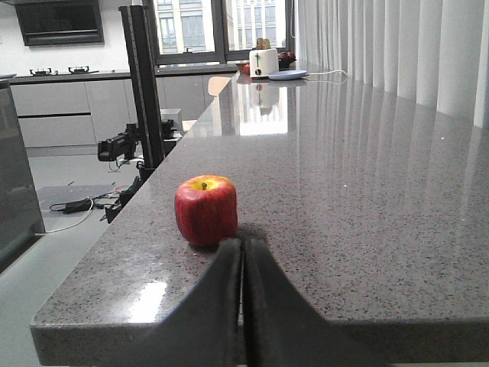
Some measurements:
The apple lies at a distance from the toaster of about 2.0m.
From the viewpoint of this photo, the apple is 0.4m away.
